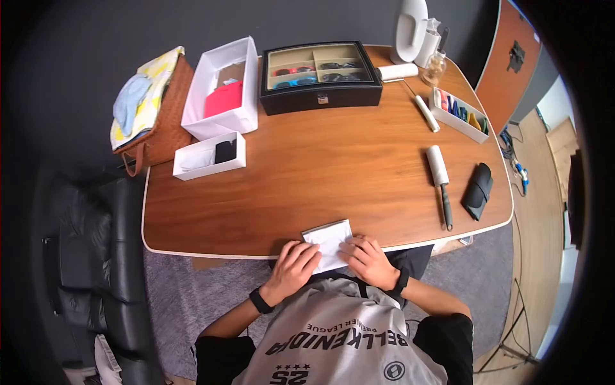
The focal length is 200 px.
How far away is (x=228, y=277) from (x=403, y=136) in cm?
118.9

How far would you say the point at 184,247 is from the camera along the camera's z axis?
0.521 metres

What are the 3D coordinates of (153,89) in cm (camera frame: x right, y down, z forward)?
(-38.7, -32.5, 41.8)

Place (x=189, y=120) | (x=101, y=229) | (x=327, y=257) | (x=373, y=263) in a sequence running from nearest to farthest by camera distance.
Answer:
1. (x=373, y=263)
2. (x=327, y=257)
3. (x=189, y=120)
4. (x=101, y=229)

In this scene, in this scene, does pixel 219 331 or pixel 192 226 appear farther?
pixel 192 226

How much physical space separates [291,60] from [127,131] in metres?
0.574

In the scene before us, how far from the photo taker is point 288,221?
0.475m

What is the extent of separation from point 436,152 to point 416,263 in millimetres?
362

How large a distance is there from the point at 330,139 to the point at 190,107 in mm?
434

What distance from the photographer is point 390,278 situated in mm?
359

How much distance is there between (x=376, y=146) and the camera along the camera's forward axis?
461mm

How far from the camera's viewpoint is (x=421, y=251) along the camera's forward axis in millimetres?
524

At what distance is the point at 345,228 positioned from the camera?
16.82 inches

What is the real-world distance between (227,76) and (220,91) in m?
0.134

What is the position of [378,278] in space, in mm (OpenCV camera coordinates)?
(200, 166, 361)

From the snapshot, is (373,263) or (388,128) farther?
(388,128)

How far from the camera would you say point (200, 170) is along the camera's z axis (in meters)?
0.522

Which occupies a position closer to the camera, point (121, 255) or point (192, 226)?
point (192, 226)

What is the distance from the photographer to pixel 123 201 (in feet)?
3.588

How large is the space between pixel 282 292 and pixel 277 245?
0.119 meters

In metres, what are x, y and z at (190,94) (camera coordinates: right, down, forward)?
(-0.300, -0.338, 0.515)

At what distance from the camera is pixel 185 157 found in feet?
1.727

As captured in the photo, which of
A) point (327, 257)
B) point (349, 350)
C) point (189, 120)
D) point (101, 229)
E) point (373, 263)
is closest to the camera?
point (349, 350)
